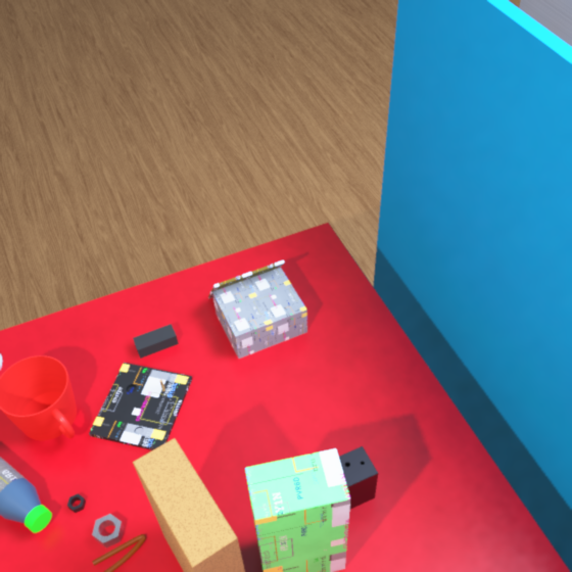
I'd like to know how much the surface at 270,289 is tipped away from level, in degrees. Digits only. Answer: 0
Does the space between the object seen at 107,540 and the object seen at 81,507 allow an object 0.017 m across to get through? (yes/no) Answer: yes
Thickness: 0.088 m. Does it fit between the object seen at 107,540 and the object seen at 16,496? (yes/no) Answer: no
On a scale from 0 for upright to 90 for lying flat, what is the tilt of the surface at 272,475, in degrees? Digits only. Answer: 90
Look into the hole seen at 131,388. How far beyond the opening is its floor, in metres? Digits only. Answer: 0.006
